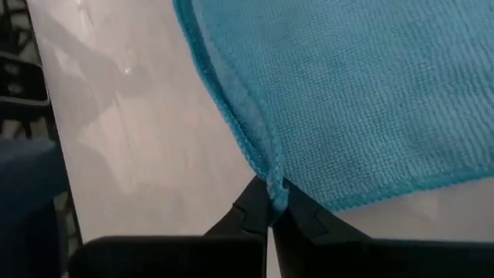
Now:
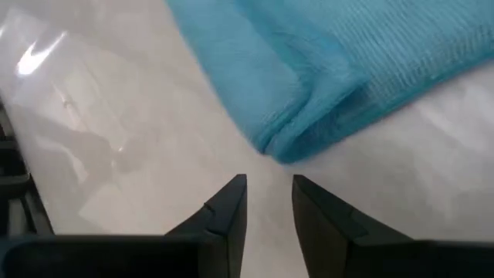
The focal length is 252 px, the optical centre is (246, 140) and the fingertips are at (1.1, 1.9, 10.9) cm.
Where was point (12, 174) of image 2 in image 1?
[36, 100]
